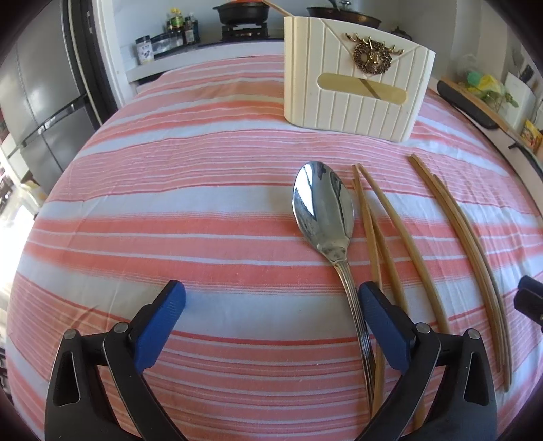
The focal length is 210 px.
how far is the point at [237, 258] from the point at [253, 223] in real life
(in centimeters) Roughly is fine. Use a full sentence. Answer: The point at [253, 223] and the point at [237, 258] are 3cm apart.
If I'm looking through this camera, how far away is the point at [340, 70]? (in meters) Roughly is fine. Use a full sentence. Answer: Seen from the camera, the point at [340, 70] lies at a depth of 0.15m.
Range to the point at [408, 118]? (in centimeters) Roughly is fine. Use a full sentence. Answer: Along the camera's viewing axis, the point at [408, 118] is 17cm out.
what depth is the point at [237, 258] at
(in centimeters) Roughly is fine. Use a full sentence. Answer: Seen from the camera, the point at [237, 258] lies at a depth of 12cm.
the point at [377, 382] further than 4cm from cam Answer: Yes
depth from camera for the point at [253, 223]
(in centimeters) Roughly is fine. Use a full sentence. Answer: The distance from the camera to the point at [253, 223] is 14cm.
